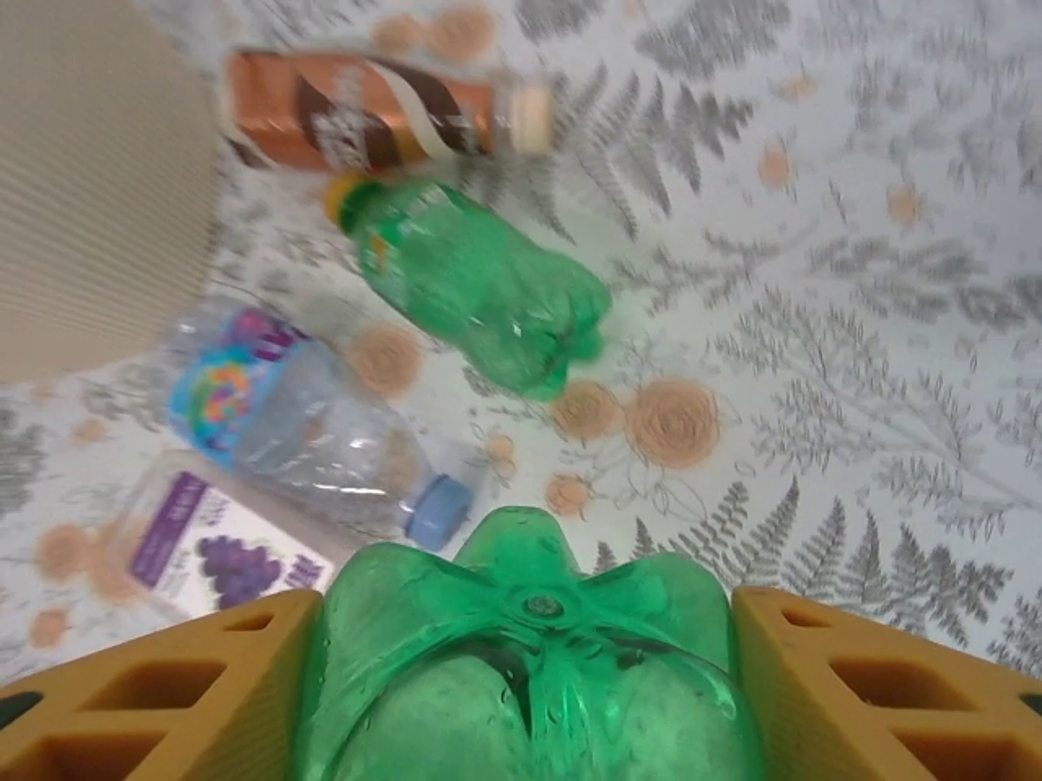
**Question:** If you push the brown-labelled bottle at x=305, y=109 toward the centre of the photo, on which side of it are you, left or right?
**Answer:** left

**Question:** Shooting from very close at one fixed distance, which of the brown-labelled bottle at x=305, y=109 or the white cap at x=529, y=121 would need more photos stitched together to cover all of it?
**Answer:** the brown-labelled bottle

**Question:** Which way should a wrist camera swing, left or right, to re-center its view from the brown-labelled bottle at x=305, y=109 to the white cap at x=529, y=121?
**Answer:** right

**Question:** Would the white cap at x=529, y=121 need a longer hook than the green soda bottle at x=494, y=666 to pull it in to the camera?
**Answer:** yes

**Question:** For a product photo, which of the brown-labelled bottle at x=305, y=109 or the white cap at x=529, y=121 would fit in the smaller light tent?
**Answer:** the white cap

